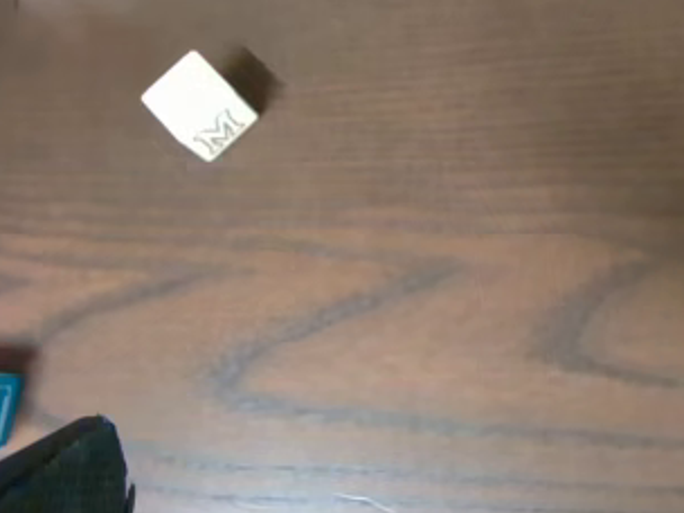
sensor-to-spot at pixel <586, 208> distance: 290 millimeters
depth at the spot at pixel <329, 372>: 307 millimeters
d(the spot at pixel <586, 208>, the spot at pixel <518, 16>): 95 millimeters
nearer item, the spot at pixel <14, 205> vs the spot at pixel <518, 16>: the spot at pixel <518, 16>
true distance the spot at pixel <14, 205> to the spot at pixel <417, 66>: 197 millimeters
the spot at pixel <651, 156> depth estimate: 287 millimeters
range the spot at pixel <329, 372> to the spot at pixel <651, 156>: 160 millimeters
